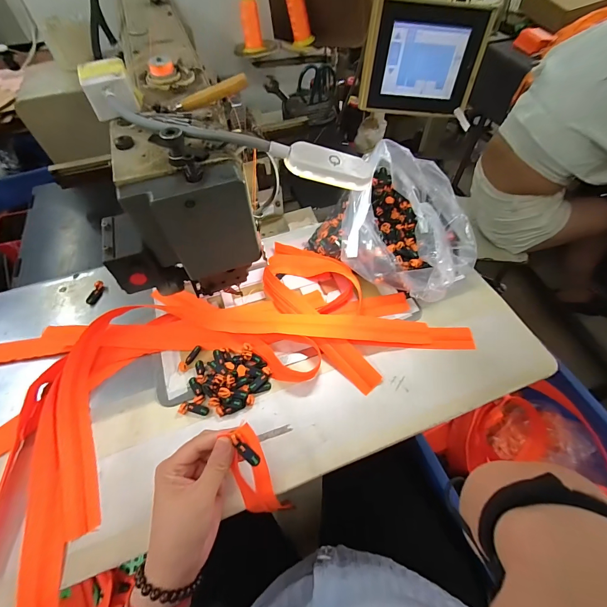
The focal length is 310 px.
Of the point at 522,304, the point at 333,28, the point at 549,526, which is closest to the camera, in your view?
the point at 549,526

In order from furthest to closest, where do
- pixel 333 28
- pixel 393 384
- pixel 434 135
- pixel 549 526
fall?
pixel 434 135
pixel 333 28
pixel 393 384
pixel 549 526

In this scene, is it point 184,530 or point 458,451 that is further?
point 458,451

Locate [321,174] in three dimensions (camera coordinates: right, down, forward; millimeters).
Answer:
(15, -112, 269)

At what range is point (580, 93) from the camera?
0.657 metres

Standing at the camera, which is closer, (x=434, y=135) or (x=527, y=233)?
(x=527, y=233)

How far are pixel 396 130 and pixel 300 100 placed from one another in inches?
52.36

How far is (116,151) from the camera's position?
0.916 ft

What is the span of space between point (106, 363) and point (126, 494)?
0.164m

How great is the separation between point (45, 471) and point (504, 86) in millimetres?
1673

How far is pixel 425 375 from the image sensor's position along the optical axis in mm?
407

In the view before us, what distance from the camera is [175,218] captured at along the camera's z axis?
0.271 m

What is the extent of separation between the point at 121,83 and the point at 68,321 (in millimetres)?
331

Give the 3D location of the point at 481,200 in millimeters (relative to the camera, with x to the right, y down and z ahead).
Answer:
(533, -308, 931)

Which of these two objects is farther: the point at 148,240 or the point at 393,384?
the point at 393,384

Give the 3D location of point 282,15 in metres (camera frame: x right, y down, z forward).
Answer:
(-0.057, -0.766, 0.827)

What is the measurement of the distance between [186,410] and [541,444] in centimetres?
65.8

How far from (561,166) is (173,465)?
0.978 m

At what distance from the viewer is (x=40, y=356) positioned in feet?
1.373

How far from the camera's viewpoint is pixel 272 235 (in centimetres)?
54.4

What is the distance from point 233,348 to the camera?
16.50 inches

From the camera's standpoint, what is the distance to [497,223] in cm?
91.2

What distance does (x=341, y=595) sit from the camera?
1.069 feet
